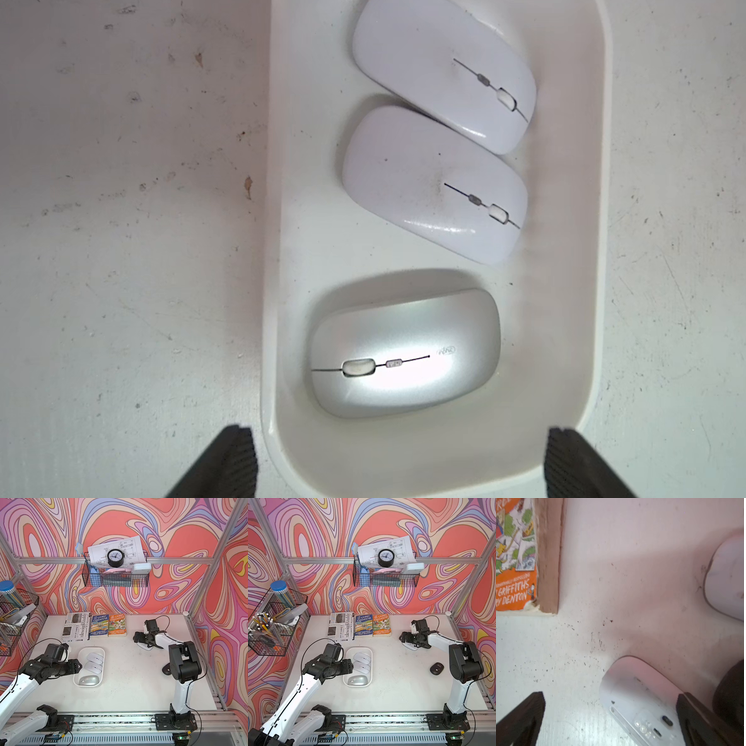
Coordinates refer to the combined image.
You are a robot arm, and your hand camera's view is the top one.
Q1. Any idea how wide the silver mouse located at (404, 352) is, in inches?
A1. 2.2 in.

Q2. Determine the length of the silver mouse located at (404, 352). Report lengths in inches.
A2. 4.2 in.

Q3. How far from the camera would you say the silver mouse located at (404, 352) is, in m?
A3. 0.221 m.

